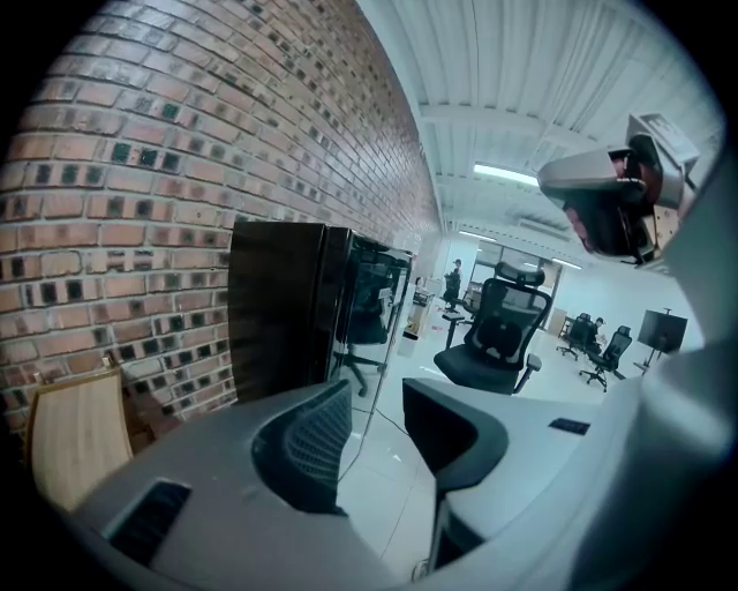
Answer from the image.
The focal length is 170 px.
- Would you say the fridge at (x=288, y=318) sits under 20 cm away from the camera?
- Nope.
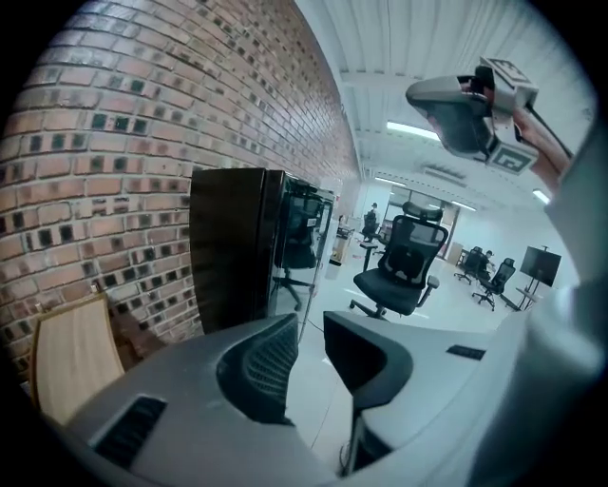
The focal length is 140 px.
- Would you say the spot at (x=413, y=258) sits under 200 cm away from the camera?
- Yep.
